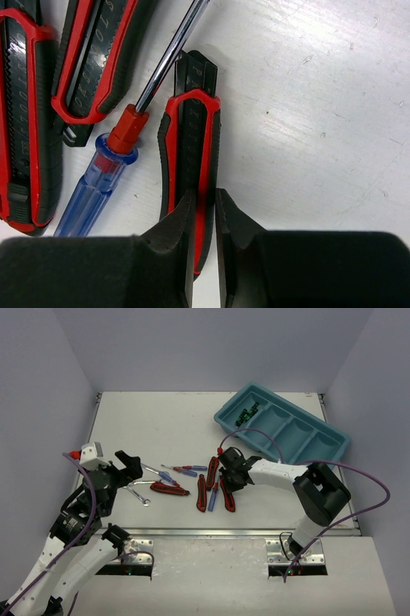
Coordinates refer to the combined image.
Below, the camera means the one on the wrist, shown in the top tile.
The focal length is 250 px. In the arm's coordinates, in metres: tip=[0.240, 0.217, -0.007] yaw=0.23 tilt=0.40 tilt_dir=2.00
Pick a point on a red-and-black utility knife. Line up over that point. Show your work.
Red-and-black utility knife: pixel (189, 148)
Where the gripper would land: (205, 195)
Error right in the picture ≈ -0.007 m
Error up in the picture ≈ 0.030 m
Picture right, in the arm's axes = (cos(yaw), sin(yaw)) = (cos(0.23), sin(0.23)) = (0.974, 0.228)
Picture up, in the arm's axes = (-sin(yaw), cos(yaw)) = (-0.228, 0.974)
Move = error right × picture right + error up × picture up = -0.007 × (0.974, 0.228) + 0.030 × (-0.228, 0.974) = (-0.014, 0.028) m
Target = tip + move = (0.240, 0.217) + (-0.014, 0.028) = (0.226, 0.245) m
Distance to move = √((-0.014)² + 0.028²) = 0.031 m
Lined up before moving (within 0.02 m)? 0.031 ≥ 0.02, so no
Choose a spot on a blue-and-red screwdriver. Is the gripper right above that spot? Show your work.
Blue-and-red screwdriver: pixel (96, 179)
Where the gripper would land: (205, 195)
Error right in the picture ≈ -0.061 m
Error up in the picture ≈ 0.012 m
Picture right, in the arm's axes = (cos(yaw), sin(yaw)) = (cos(0.23), sin(0.23)) = (0.974, 0.228)
Picture up, in the arm's axes = (-sin(yaw), cos(yaw)) = (-0.228, 0.974)
Move = error right × picture right + error up × picture up = -0.061 × (0.974, 0.228) + 0.012 × (-0.228, 0.974) = (-0.062, -0.002) m
Target = tip + move = (0.240, 0.217) + (-0.062, -0.002) = (0.178, 0.215) m
Distance to move = √((-0.062)² + (-0.002)²) = 0.062 m
Lined up (within 0.02 m)? 0.062 ≥ 0.02, so no
